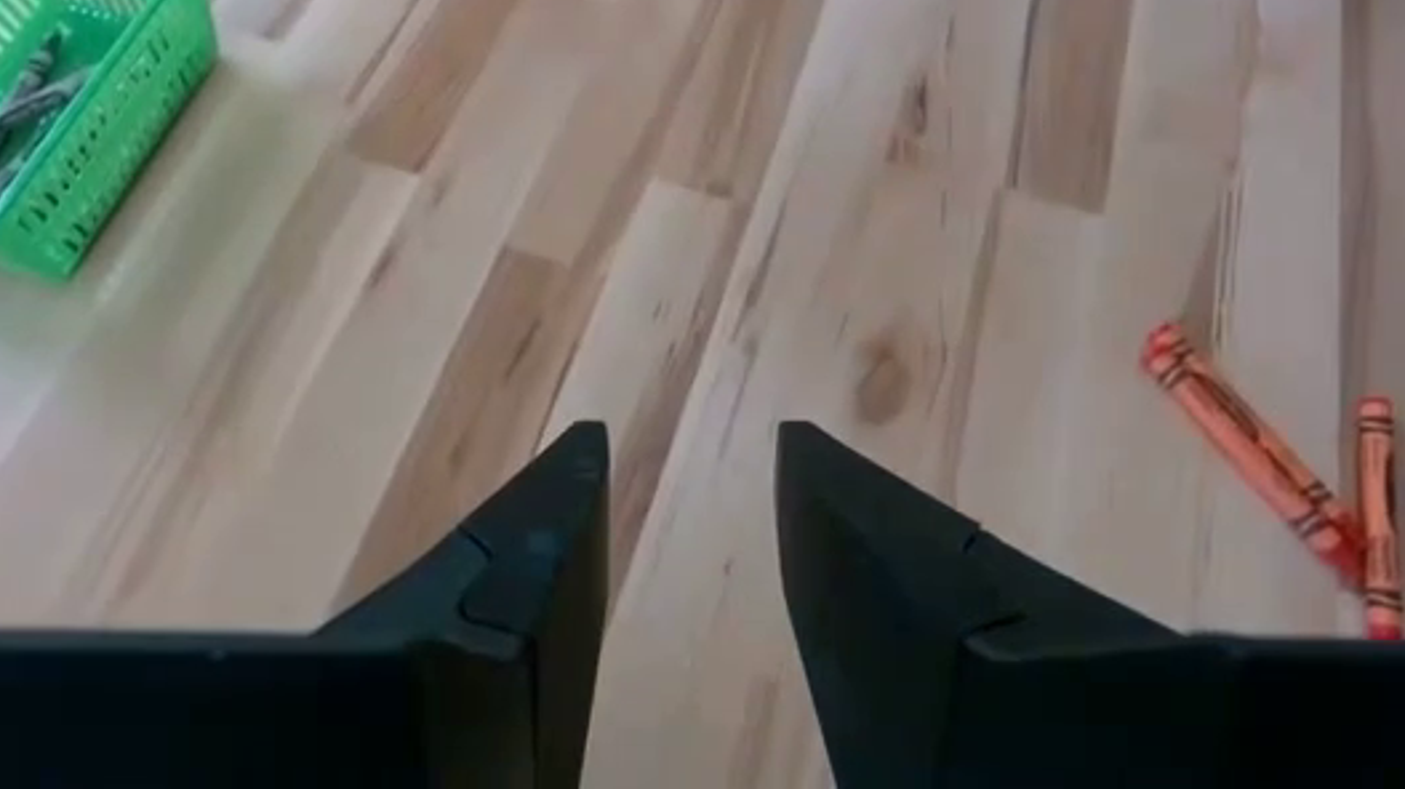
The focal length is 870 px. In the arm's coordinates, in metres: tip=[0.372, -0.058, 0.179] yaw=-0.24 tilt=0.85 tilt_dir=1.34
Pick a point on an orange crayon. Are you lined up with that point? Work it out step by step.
Orange crayon: pixel (1382, 587)
Where the gripper would land if lowered straight down: (663, 658)
Gap right in the picture ≈ 0.230 m
Gap up in the picture ≈ 0.019 m
Picture right, in the arm's axes = (cos(yaw), sin(yaw)) = (cos(-0.24), sin(-0.24)) = (0.971, -0.238)
Picture up, in the arm's axes = (-sin(yaw), cos(yaw)) = (0.238, 0.971)
Move = gap right × picture right + gap up × picture up = 0.230 × (0.971, -0.238) + 0.019 × (0.238, 0.971) = (0.228, -0.036) m
New position = tip + move = (0.372, -0.058) + (0.228, -0.036) = (0.600, -0.094) m
Distance to move = √(0.228² + (-0.036)²) = 0.231 m
Lined up (within 0.02 m)? 0.231 ≥ 0.02, so no
